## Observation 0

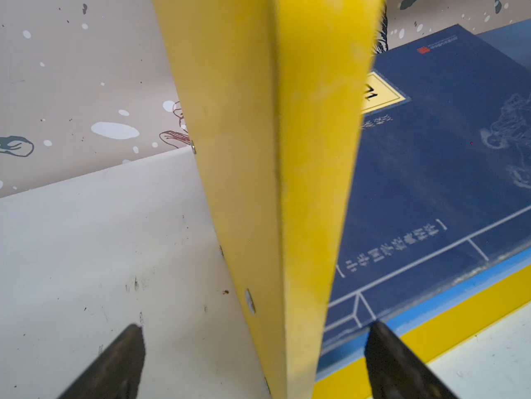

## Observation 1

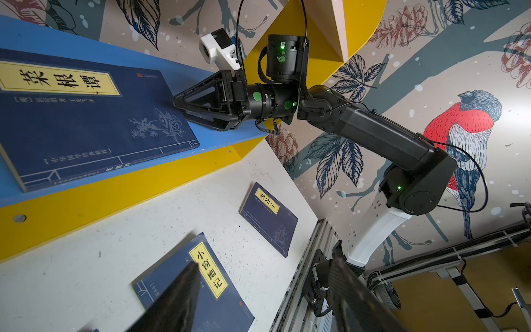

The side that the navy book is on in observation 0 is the right.
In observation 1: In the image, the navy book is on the left.
